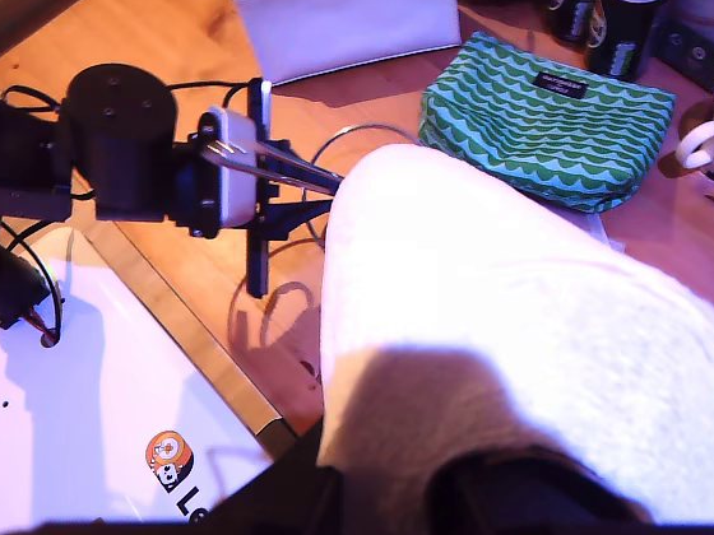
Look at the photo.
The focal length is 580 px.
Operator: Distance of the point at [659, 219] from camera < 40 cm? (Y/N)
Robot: N
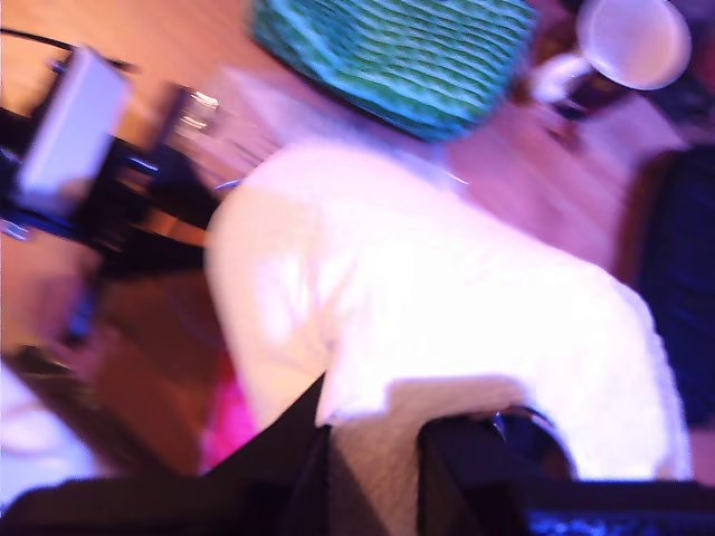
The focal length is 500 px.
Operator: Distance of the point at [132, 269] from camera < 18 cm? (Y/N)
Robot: N
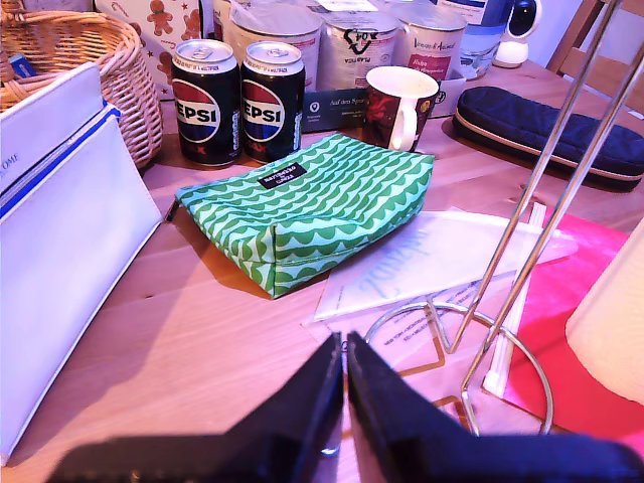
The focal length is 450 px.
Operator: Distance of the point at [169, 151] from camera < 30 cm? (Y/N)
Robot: N
